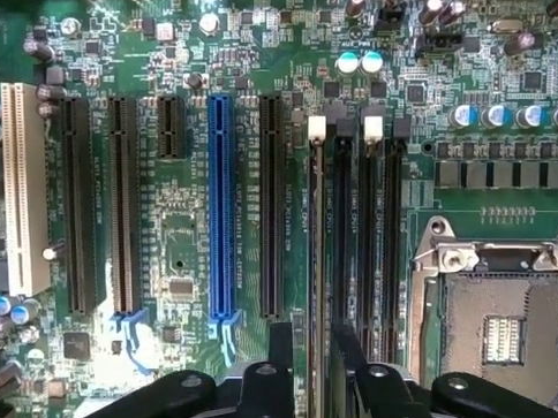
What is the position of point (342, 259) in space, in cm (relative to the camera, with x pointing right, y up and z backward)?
(2.6, -2.1, -18.8)

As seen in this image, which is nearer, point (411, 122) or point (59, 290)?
point (411, 122)

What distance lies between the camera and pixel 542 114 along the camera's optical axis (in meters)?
0.173

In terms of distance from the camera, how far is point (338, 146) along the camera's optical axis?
0.179 meters

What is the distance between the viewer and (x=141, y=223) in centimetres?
19.4

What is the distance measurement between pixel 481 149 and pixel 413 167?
28 millimetres

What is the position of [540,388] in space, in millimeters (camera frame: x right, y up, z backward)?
(109, -75, -189)

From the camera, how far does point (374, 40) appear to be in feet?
0.591

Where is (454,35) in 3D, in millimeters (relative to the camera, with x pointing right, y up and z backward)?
(66, 66, -169)

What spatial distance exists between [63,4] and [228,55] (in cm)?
7.3

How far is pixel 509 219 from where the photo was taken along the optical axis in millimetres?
184

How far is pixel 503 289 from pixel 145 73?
0.172m

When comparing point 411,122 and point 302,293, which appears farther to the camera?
point 302,293

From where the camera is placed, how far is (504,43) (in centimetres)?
17.7

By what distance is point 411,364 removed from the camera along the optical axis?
0.191m

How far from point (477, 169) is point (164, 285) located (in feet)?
0.451

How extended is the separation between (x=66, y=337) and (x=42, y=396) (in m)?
0.031

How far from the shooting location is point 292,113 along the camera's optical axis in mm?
185

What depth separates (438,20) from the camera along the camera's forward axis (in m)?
0.177

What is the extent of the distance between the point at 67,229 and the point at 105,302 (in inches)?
1.43

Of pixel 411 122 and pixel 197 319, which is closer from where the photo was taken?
pixel 411 122
